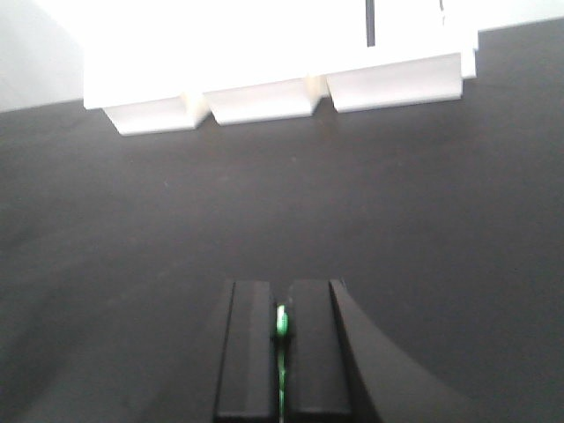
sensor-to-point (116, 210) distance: 432 mm
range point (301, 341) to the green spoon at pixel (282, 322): 9 mm
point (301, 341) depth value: 88 mm
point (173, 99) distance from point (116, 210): 172 mm
